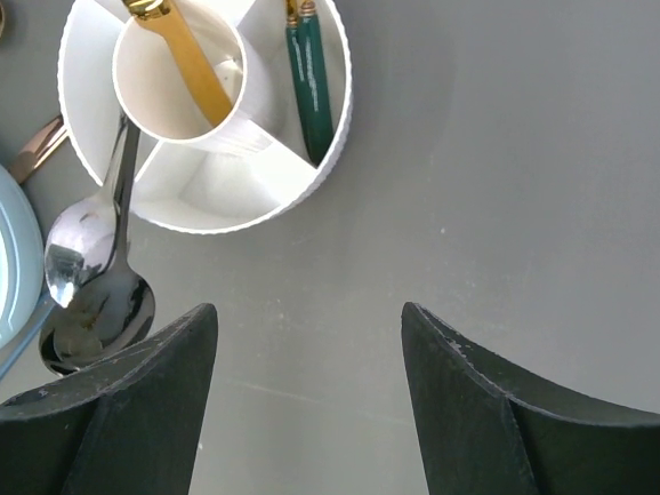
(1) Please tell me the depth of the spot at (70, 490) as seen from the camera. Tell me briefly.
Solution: Estimated at 6.0 centimetres.
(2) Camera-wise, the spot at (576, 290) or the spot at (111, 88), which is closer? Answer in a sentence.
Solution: The nearer one is the spot at (111, 88).
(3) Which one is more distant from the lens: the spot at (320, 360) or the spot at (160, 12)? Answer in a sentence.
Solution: The spot at (320, 360) is further away.
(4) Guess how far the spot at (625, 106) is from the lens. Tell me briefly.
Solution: Roughly 29.0 centimetres from the viewpoint.
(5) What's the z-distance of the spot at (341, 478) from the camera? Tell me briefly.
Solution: Looks like 34.0 centimetres.
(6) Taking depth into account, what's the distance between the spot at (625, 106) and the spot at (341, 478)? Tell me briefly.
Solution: 32.7 centimetres or so.
